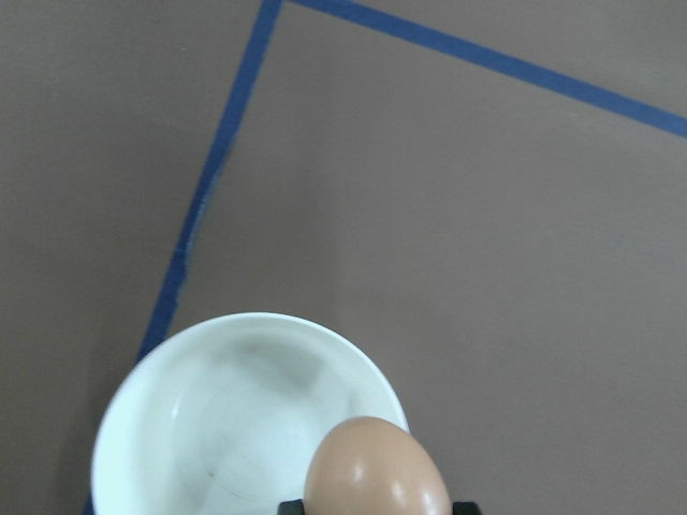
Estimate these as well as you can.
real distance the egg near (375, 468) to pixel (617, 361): 158 millimeters
